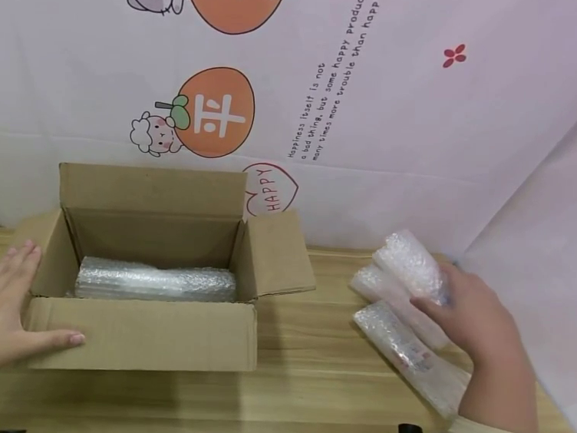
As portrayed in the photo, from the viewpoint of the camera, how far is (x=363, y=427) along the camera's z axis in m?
0.518

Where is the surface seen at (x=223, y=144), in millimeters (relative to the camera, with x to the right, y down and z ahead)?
(-109, -134, 604)

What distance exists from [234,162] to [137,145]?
0.545 feet

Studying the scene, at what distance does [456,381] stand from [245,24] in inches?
24.78

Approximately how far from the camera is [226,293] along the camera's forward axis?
1.696ft

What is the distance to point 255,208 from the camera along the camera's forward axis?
711mm

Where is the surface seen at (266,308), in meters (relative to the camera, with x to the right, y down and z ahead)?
(-0.039, 0.181, 0.649)

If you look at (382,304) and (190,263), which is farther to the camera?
(382,304)

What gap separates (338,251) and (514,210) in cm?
33.1

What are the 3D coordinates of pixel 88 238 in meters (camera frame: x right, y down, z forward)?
(-0.303, 0.037, 0.507)

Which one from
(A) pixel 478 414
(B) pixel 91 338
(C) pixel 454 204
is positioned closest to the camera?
(B) pixel 91 338

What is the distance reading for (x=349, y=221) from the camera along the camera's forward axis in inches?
30.52

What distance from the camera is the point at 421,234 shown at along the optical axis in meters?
0.822

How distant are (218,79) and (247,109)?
65mm

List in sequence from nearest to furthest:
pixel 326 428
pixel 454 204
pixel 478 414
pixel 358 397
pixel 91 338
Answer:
1. pixel 91 338
2. pixel 478 414
3. pixel 326 428
4. pixel 358 397
5. pixel 454 204

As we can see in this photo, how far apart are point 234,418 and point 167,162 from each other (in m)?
0.447

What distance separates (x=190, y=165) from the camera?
618mm

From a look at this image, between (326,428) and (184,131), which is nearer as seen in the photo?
(326,428)

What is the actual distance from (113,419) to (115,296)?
0.575 feet

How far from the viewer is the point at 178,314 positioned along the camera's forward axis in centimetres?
39.7

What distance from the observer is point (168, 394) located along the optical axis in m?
0.476

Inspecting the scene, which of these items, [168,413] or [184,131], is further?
[184,131]

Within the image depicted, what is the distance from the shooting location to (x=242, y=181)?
1.676 ft
